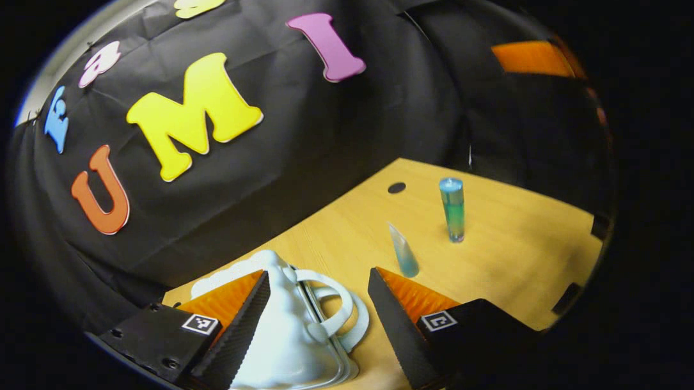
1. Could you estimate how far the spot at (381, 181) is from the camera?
~24.4 inches
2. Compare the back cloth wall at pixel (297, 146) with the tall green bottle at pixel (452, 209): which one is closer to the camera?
the tall green bottle
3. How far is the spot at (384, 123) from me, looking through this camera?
~24.7 inches
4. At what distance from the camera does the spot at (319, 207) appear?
~24.7 inches
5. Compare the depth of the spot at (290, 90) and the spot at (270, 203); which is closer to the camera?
the spot at (290, 90)
